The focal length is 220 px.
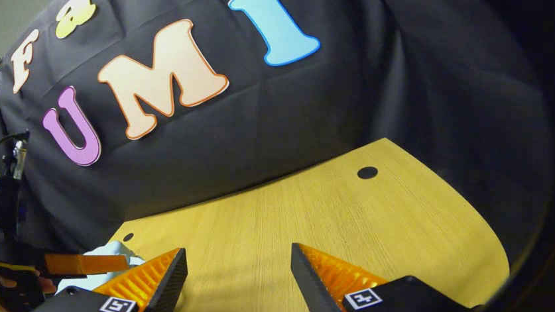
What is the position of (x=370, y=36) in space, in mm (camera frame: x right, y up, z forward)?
(342, 452, 563)

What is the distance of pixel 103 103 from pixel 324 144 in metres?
0.73

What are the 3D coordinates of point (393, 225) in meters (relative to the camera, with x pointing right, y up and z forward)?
(0.241, -0.152, 0.361)

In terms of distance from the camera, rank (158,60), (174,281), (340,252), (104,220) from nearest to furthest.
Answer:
(174,281), (340,252), (158,60), (104,220)

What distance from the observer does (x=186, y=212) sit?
24.80 inches

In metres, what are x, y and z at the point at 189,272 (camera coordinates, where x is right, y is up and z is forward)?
(-0.188, -0.309, 0.389)

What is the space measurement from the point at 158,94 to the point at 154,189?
0.36 metres

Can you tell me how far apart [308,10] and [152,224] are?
962 millimetres

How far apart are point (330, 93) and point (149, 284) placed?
0.64 metres

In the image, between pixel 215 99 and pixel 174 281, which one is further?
pixel 215 99

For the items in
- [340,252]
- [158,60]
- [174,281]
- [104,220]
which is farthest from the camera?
[104,220]

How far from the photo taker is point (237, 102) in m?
0.57

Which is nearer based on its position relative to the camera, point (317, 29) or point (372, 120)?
point (317, 29)

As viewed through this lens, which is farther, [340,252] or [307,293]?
[340,252]

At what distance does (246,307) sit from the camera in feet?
0.93

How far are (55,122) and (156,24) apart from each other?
55.6 cm

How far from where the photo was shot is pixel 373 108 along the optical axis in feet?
2.15

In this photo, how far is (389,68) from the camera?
623mm

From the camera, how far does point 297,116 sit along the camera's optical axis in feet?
1.99

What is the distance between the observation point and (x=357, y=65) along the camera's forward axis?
1.936 feet

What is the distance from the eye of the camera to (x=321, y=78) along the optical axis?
581 mm

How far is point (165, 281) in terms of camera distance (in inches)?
3.33

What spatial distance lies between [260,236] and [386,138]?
570mm
